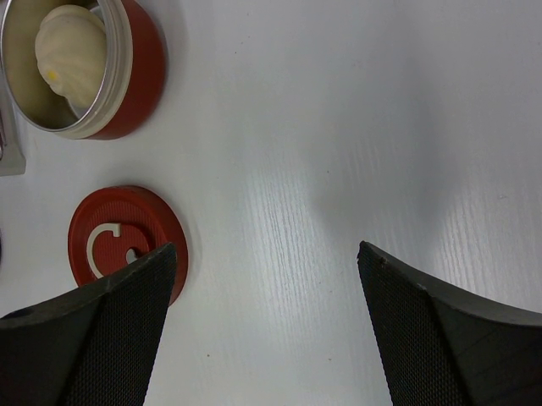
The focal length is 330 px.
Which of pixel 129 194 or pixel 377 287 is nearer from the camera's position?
pixel 377 287

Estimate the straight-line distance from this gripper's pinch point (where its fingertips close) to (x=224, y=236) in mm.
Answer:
108

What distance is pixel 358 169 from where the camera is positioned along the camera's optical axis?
0.21 meters

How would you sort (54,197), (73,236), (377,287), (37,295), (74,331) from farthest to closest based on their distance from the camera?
(37,295) > (54,197) > (73,236) > (377,287) > (74,331)

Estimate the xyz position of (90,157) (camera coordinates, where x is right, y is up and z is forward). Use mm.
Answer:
(-162, 42, 297)

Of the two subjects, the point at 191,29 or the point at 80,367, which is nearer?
the point at 80,367

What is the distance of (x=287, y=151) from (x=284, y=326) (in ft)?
0.42

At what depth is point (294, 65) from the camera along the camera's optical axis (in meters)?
0.22

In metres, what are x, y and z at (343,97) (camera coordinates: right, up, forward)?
(0.047, 0.067, 0.209)

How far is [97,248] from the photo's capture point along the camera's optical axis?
0.28m

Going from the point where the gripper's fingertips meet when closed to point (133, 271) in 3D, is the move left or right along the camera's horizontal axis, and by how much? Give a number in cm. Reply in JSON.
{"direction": "left", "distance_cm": 4.2}

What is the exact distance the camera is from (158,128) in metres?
0.27

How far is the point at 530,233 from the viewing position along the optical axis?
0.18 meters

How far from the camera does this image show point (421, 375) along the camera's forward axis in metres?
0.09

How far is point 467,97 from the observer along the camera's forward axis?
18.4 cm

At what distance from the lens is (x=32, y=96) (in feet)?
0.84

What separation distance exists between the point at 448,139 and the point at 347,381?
172 mm

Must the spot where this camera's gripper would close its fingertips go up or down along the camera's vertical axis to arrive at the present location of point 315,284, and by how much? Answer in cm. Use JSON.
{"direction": "down", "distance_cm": 3.5}

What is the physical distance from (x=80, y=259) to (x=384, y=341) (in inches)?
10.74

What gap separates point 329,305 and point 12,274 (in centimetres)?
34.9

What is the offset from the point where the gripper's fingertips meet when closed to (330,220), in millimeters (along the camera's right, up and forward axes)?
(43, 10, 71)

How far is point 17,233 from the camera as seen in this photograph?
34.8 centimetres

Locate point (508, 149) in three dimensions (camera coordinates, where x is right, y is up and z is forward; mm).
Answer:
(131, 30, 179)

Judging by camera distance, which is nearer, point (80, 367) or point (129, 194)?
point (80, 367)

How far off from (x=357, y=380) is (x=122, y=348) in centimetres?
18.4

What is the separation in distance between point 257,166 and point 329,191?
0.179ft

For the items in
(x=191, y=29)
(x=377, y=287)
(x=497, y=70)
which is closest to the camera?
(x=377, y=287)
